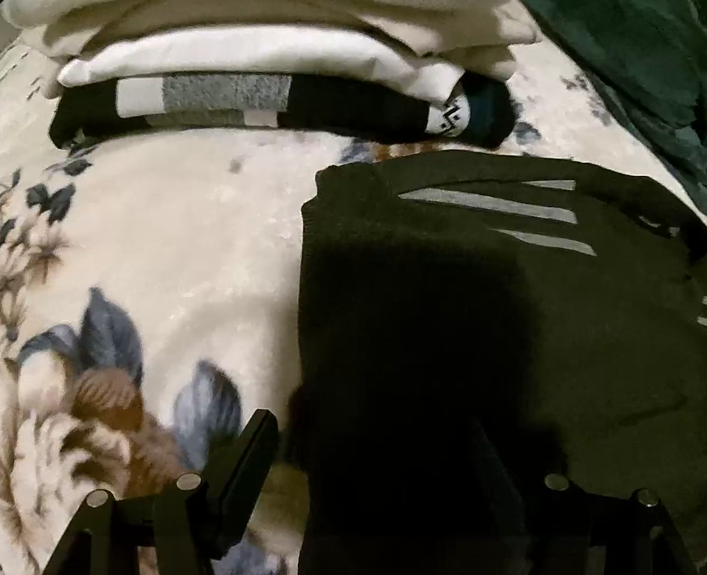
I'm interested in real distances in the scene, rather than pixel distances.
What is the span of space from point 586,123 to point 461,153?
16.2cm

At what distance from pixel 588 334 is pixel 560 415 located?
0.041 m

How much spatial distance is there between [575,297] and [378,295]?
0.096 meters

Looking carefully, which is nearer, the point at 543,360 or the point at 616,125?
the point at 543,360

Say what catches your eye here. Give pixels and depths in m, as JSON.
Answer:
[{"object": "dark striped garment", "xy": [532, 346], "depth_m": 0.126}, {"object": "floral blanket", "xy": [157, 258], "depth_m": 0.140}]

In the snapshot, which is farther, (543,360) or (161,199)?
(161,199)

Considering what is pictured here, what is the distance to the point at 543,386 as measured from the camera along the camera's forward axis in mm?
120

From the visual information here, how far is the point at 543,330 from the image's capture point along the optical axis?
0.421 ft

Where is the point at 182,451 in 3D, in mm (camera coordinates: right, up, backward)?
(-72, -65, -115)

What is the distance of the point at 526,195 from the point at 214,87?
0.176 meters

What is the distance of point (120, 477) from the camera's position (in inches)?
4.09

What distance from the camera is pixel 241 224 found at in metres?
0.152

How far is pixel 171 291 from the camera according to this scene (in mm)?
136

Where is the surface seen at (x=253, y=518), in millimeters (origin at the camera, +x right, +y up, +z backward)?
(-42, -91, -109)

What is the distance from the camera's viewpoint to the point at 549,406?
0.117 meters

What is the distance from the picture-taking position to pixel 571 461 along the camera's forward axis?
0.109 metres

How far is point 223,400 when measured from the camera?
0.409 feet

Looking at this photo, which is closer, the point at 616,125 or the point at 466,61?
the point at 466,61
